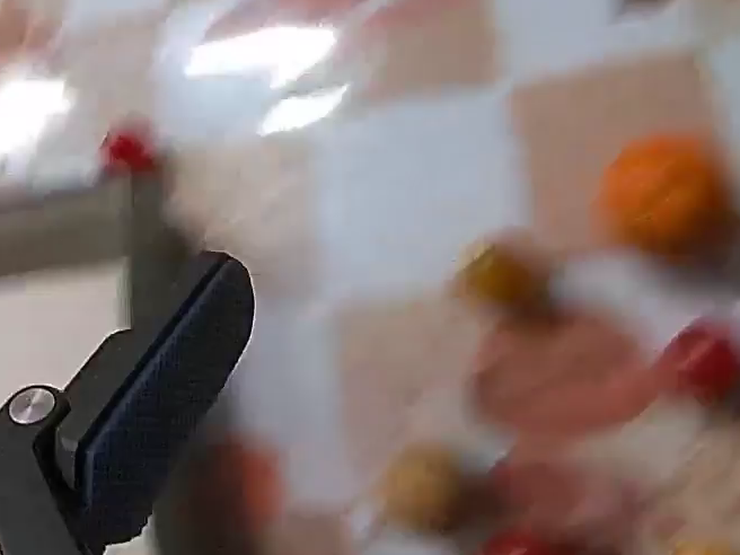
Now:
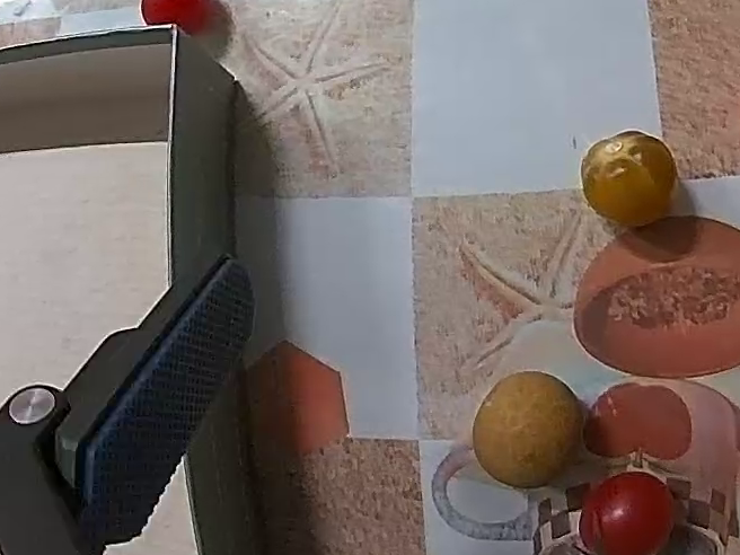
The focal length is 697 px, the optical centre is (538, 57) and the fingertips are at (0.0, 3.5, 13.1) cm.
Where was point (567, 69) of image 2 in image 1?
[449, 184]
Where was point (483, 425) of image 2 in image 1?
[395, 494]
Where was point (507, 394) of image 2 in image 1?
[413, 466]
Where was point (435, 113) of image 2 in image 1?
[343, 231]
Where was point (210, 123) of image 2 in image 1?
[161, 253]
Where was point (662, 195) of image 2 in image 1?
[523, 283]
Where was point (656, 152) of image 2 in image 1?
[514, 247]
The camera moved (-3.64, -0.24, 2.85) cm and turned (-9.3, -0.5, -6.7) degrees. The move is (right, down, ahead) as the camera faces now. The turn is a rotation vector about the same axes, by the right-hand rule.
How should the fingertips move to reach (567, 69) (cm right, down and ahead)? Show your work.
Same point in image 1: (449, 184)
Lens distortion: small
Without the rotation = (449, 184) rotated by (9.3, 0.5, 6.7) degrees = (449, 59)
Shift in x = 449 - 567 = -118 px
Pixels from centre = 449 - 538 = -89 px
Depth = (focal length * move right - pixels from centre * move ahead) / shift = (697 * (-3.64) - (-89) * 2.85) / (-118) = (-2537.08 - (-253.65)) / (-118) = -2283.43 / (-118) = 19.4 cm
Right of the camera = (x - centre x) * depth / focal length = (567 - 538) * 19.4 / 697 = 0.8 cm
Down from the camera = (y - centre y) * depth / focal length = (69 - 57) * 19.4 / 697 = 0.3 cm
From the fingertips = (right, down, depth) - fingertips = (0.8, 0.3, 19.4) - (0.0, 3.5, 13.1) = (0.8, -3.2, 6.3) cm
Is that point where the fingertips would close? no
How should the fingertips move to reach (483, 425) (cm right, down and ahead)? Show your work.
Same point in image 1: (395, 494)
Lens distortion: too large to triangulate
Depth by eye ~ 13.9 cm
Right of the camera ~ -1.2 cm
Down from the camera ~ 8.2 cm
From the fingertips = (right, down, depth) - fingertips = (-1.2, 8.2, 13.9) - (0.0, 3.5, 13.1) = (-1.2, 4.7, 0.8) cm
Is that point where the fingertips would close? no
